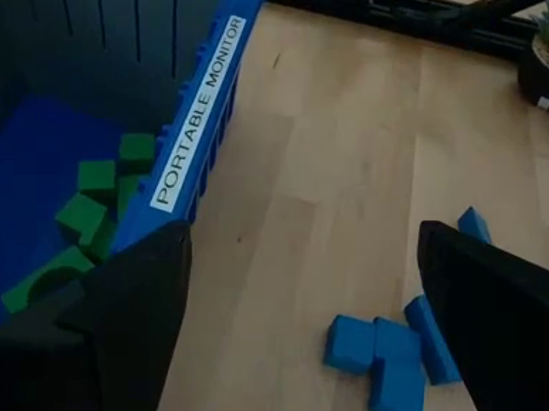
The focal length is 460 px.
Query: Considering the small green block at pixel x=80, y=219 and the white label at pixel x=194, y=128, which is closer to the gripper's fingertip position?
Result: The white label.
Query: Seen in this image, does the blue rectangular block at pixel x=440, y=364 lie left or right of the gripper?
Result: Right.
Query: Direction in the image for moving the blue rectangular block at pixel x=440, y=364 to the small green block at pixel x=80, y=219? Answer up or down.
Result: Up.
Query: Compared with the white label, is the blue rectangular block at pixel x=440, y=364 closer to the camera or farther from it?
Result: Farther.
